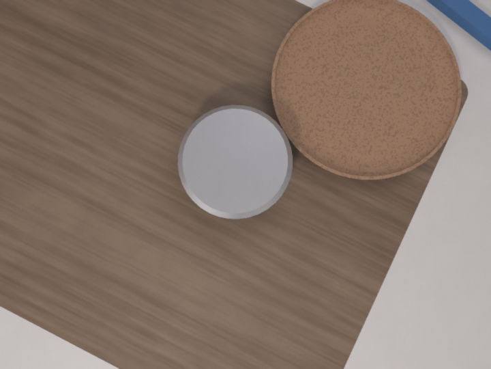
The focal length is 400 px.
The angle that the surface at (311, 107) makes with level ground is 0°.
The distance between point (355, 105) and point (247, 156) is 0.106 m.
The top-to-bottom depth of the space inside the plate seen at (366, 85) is 0.009 m.
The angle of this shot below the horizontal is 85°.
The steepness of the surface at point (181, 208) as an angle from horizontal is 0°.
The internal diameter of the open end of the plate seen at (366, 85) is 0.148 m.
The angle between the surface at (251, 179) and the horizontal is 0°.
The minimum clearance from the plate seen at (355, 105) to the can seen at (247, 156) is 0.004 m.
